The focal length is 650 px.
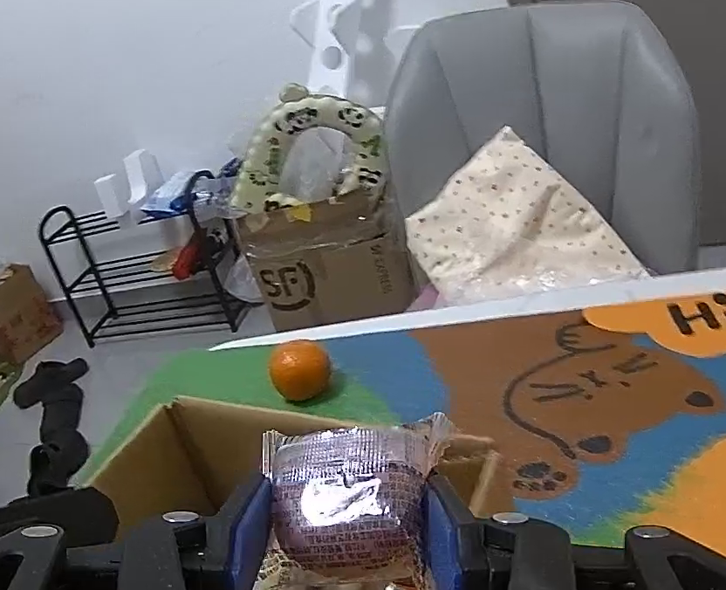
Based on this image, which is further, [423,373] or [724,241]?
[724,241]

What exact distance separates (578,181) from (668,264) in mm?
194

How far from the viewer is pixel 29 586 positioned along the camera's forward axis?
68 millimetres

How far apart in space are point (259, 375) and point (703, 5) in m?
1.741

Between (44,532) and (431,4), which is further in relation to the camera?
(431,4)

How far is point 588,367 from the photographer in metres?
0.408

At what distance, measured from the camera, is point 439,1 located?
67.08 inches

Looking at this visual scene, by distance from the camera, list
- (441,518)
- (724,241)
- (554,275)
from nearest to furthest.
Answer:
1. (441,518)
2. (554,275)
3. (724,241)

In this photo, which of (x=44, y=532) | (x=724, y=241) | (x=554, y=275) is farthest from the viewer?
(x=724, y=241)

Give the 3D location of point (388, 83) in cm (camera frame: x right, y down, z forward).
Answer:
(7.4, -60.3, 179.5)

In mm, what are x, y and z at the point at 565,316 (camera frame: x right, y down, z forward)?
(150, 15, 467)

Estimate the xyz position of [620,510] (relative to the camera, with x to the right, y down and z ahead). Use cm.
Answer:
(13.2, 10.8, 30.1)

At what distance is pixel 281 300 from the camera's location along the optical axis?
187.0 centimetres

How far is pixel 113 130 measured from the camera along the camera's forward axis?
2.050 meters

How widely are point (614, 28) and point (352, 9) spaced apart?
93.7cm

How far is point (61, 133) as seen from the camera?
2.084 m

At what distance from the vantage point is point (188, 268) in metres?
2.018

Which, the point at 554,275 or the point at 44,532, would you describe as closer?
the point at 44,532

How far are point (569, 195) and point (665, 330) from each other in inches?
21.52

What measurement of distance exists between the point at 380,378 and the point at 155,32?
1.785 m

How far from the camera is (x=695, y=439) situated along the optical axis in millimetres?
328

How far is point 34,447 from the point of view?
1604 mm

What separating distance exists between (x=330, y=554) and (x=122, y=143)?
217.9cm
